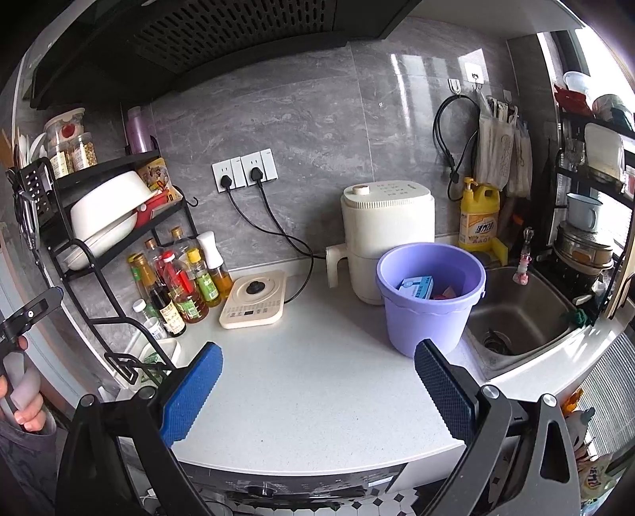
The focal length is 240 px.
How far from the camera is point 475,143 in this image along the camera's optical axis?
0.549 m

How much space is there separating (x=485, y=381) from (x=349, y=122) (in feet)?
2.183

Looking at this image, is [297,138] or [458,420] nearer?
[458,420]

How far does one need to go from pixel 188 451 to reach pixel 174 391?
1.351ft

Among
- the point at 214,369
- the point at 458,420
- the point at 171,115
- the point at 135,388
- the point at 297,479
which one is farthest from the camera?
the point at 171,115

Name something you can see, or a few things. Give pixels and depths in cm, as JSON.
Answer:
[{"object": "white counter", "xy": [317, 397], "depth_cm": 39.4}, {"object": "blue carton", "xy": [417, 286], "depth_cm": 44.3}, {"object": "grey wall tiles", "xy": [417, 79], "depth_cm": 47.5}]

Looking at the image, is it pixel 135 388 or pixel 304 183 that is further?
pixel 304 183

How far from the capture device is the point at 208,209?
65.8 cm

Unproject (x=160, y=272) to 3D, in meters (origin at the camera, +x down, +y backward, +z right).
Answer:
(0.001, -0.585, -0.445)

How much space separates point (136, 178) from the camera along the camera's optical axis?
1.166 ft

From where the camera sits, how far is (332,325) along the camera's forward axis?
54.8 cm

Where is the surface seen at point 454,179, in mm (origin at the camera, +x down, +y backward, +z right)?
(-266, -588, 394)

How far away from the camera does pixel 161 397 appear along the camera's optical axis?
0.063m

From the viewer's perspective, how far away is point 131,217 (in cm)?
36.9

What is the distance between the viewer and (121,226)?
339 mm

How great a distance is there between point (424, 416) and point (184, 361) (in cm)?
53.7

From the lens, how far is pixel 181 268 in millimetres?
590

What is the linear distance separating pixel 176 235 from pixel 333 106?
0.559m
